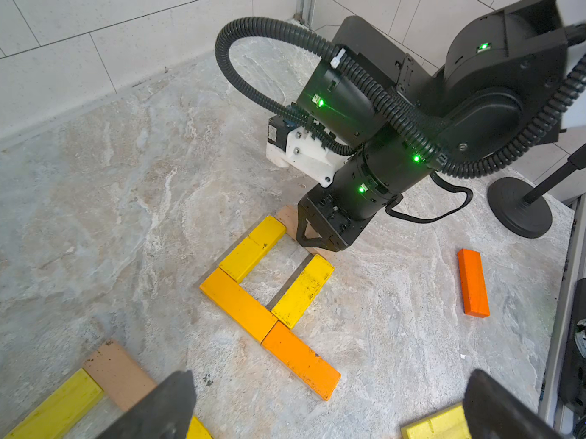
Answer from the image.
You point straight at the yellow wooden bar @ (438, 434) after moving 0.114 metres right and 0.232 metres down.
Measured at the fingertips, my distance to the orange block @ (283, 344) is 0.225 metres.
In camera coordinates, the yellow wooden bar @ (438, 434) has a depth of 0.294 metres.
